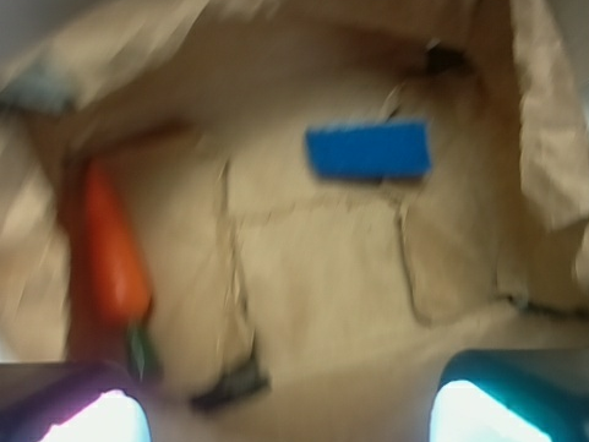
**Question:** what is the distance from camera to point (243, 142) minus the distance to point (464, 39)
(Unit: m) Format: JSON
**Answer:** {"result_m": 0.061}

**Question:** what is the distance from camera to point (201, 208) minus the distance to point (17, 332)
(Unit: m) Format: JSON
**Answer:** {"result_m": 0.114}

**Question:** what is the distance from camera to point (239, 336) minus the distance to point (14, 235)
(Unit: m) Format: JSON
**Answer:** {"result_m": 0.086}

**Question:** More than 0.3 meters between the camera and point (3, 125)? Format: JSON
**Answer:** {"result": false}

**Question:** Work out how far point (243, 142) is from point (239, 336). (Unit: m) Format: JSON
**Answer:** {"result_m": 0.119}

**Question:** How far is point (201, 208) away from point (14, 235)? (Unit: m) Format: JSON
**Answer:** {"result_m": 0.116}

